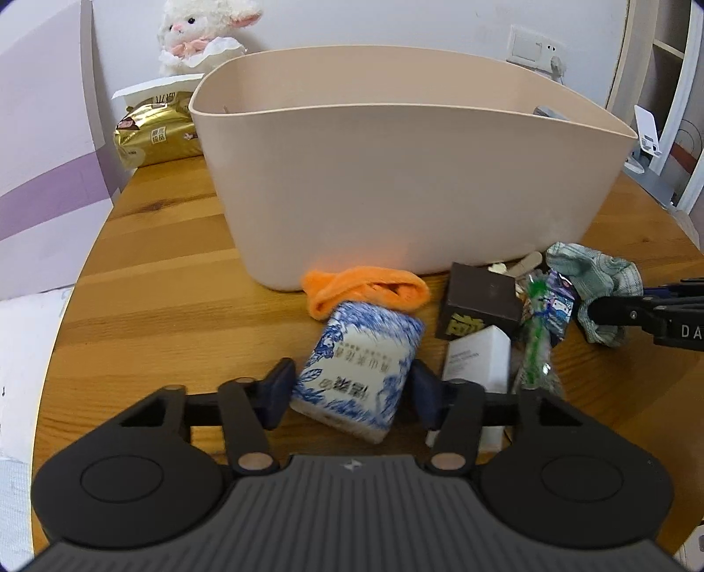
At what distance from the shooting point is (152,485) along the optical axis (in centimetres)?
4.6

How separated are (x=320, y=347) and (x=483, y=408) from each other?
0.09 meters

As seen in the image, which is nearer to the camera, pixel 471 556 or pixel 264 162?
pixel 471 556

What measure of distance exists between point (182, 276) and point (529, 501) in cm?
23.0

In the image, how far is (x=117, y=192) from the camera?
1.514 feet

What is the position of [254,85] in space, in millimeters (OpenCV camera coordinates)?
(-88, -180, 244)

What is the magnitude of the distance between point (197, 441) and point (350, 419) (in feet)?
0.26

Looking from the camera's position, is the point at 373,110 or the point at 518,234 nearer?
the point at 373,110

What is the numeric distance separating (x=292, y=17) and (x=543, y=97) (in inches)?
16.33

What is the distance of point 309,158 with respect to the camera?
0.423 ft

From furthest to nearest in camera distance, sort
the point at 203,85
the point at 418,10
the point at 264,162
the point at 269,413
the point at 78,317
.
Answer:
the point at 418,10
the point at 78,317
the point at 203,85
the point at 264,162
the point at 269,413

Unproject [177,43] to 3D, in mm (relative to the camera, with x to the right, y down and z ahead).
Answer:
(-240, -330, 306)

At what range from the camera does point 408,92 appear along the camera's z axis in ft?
0.95

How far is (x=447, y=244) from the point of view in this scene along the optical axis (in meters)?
0.19

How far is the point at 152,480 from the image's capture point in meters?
0.05

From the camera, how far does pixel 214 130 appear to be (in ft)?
0.39

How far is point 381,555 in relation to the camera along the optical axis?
3.7 centimetres

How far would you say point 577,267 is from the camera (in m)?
0.18

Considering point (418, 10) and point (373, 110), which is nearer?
point (373, 110)

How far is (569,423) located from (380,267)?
0.14 metres

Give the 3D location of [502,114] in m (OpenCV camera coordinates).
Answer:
(0.067, -0.077, 0.122)

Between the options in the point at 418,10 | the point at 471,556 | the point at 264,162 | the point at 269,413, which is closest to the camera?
the point at 471,556

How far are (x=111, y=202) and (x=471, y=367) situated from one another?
59.1cm
